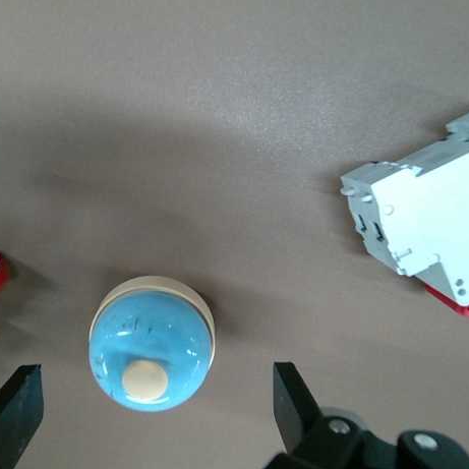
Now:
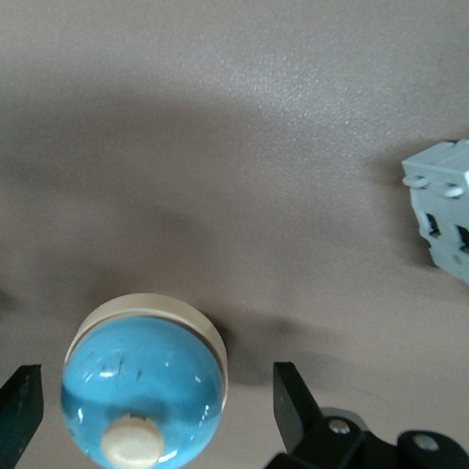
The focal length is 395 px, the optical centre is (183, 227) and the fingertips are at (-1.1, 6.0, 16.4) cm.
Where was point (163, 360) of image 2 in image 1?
[167, 321]
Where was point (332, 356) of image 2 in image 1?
[294, 324]
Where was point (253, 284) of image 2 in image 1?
[234, 268]
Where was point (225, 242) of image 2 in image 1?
[212, 236]
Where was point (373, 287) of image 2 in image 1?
[324, 270]
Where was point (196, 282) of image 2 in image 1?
[191, 266]
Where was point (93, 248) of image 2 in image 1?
[113, 241]
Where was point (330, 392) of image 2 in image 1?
[293, 353]
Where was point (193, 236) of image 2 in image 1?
[188, 232]
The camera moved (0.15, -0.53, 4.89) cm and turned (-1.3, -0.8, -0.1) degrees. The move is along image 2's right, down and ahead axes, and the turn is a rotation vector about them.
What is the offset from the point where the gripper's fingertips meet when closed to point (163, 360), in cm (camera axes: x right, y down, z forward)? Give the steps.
Match in image 1: (167, 321)
Lens distortion: small
Without the rotation = (167, 321) rotated by (1.3, 0.8, 0.1) degrees = (172, 312)
Shift in y = 312 - 360 = -48 px
Pixels from centre = 312 - 227 = 85 px
Depth = (focal length × move down - pixels from centre × move ahead) / shift = (395 × (-0.53) - 85 × 4.89) / (-48) = (-209.35 - 415.65) / (-48) = -625 / (-48) = 13.0 cm
Right of the camera = (x - centre x) × depth / focal length = (163 - 183) × 13.0 / 395 = -0.7 cm
Down from the camera = (y - centre y) × depth / focal length = (360 - 227) × 13.0 / 395 = 4.4 cm
From the fingertips = (right, down, depth) - fingertips = (-0.7, 4.4, 13.0) - (-1.1, 6.0, 16.4) = (0.4, -1.6, -3.4) cm
Between the fingers? no
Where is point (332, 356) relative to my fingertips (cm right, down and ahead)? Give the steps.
Match in image 1: (294, 324)
Lens distortion: small
Without the rotation = (294, 324) rotated by (1.3, 0.8, 0.1) degrees = (299, 315)
Shift in y = 315 - 356 = -41 px
Pixels from centre = 315 - 227 = 88 px
Depth = (focal length × move down - pixels from centre × move ahead) / shift = (395 × (-0.53) - 88 × 4.89) / (-41) = (-209.35 - 430.32) / (-41) = -639.67 / (-41) = 15.6 cm
Right of the camera = (x - centre x) × depth / focal length = (332 - 183) × 15.6 / 395 = 5.9 cm
Down from the camera = (y - centre y) × depth / focal length = (356 - 227) × 15.6 / 395 = 5.1 cm
From the fingertips = (right, down, depth) - fingertips = (5.9, 5.1, 15.6) - (-1.1, 6.0, 16.4) = (7.0, -0.9, -0.8) cm
Between the fingers? no
